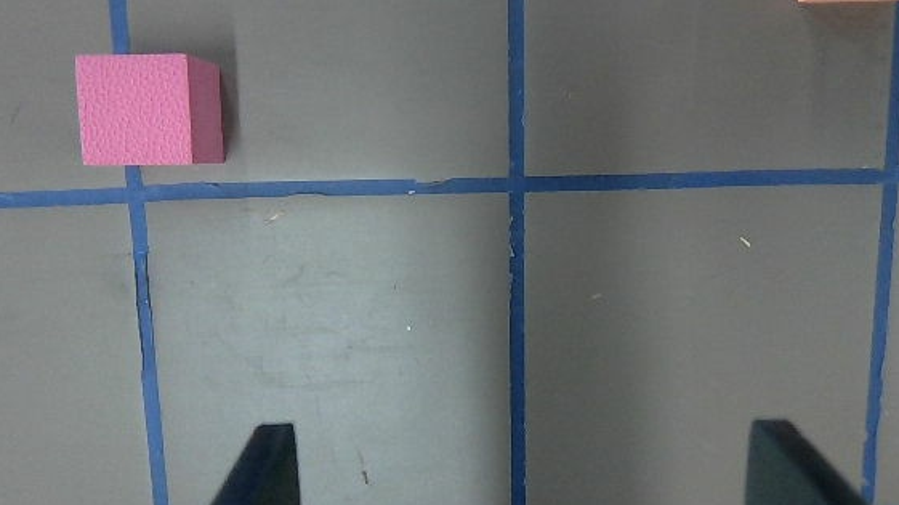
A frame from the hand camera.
If the gripper moves 10 cm in the direction it points, is it still short of the pinkish-red block at (148, 109), or not?
A) Yes
B) No
Answer: A
Operator question: how far should I jog the arm left/right and up/down to center on the pinkish-red block at (148, 109)?
A) right by 19 cm; down by 6 cm
B) left by 19 cm; down by 6 cm
C) left by 19 cm; up by 6 cm
D) right by 19 cm; up by 6 cm
Answer: C
